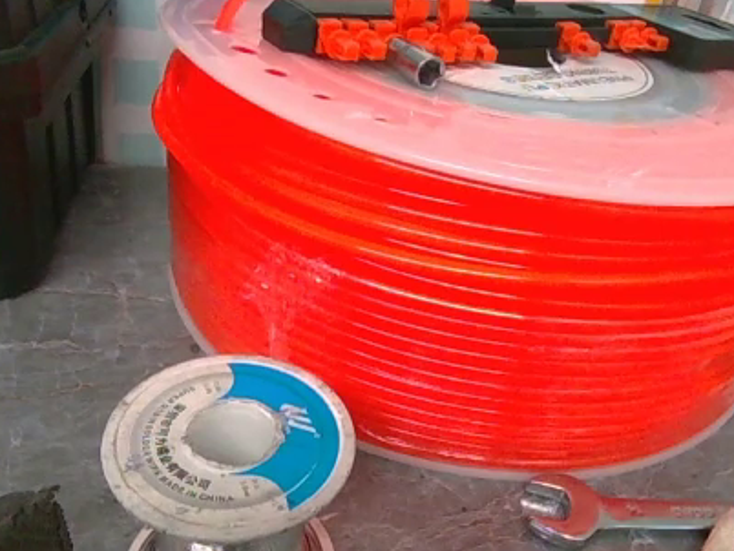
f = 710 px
(1) Please give distance of the spot at <123, 230> from the spot at <2, 126>. Give it in centimetres.
Solution: About 11.1 centimeters.
(2) what depth is the spot at <298, 458> at
Give it in centimetres.
Solution: It's about 17.9 centimeters away.
(3) Which one is farther, camera-wise: the spot at <546, 208> or the spot at <397, 70>?
Solution: The spot at <397, 70> is the farther one.
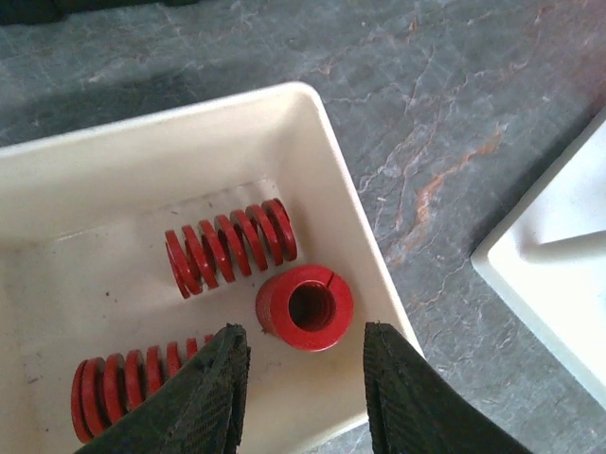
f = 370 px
(4) Please give distance of the spot at <36, 304> from the spot at <519, 33>. Give it in centimetres.
Solution: About 32.2 centimeters.
(5) what depth is the spot at <71, 175> at
Give it in centimetres.
Solution: It's about 12.3 centimeters away.
(6) Which one is farther, camera-wise: the spot at <36, 304> or the spot at <193, 45>?
Solution: The spot at <193, 45> is the farther one.
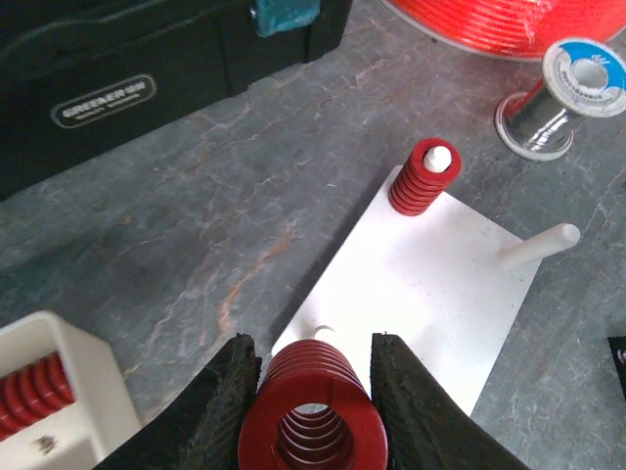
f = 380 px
(7) Please give distance of the spot at <113, 56> from the spot at <450, 211>. Give it in centimetres.
Solution: About 22.9 centimeters.
(8) what depth is the spot at <80, 438> at
Give it in centimetres.
Solution: It's about 21.7 centimeters away.
(9) Which one is farther, camera-wise: the spot at <516, 220> or the spot at <113, 56>?
Solution: The spot at <516, 220> is the farther one.
